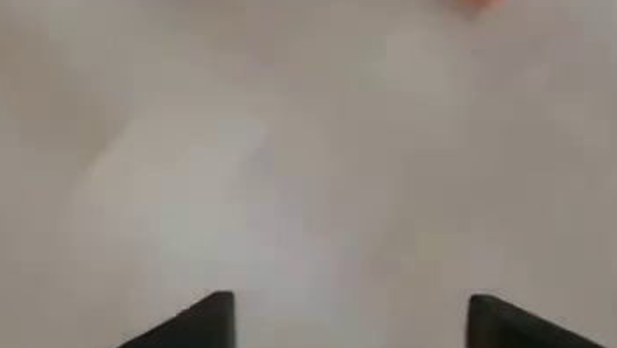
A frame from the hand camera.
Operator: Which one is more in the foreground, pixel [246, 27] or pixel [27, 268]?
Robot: Pixel [27, 268]
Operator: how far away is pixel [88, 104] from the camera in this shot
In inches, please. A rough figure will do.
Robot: About 11 inches
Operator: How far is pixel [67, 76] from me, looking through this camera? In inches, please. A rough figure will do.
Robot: About 11 inches
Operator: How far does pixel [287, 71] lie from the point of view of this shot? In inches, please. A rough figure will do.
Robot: About 11 inches
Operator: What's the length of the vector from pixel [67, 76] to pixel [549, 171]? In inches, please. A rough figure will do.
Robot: About 9 inches
